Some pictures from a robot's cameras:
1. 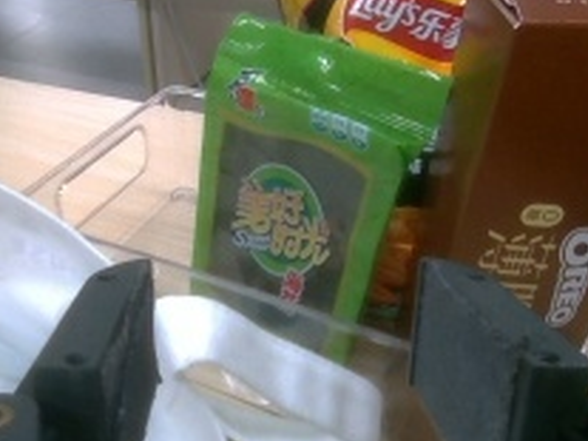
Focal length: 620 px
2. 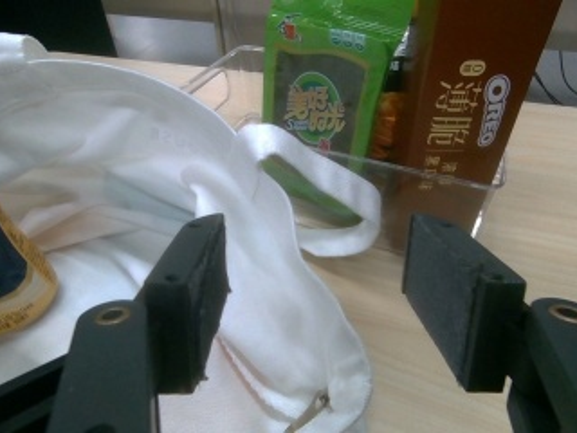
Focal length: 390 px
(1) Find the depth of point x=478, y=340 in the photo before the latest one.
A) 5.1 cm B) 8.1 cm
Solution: B
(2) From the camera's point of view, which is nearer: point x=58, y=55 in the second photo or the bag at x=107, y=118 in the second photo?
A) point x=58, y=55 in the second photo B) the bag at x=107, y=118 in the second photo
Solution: B
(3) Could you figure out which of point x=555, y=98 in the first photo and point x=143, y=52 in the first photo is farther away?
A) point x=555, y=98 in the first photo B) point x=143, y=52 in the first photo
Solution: B
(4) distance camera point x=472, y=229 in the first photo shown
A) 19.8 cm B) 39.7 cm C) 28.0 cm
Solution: A
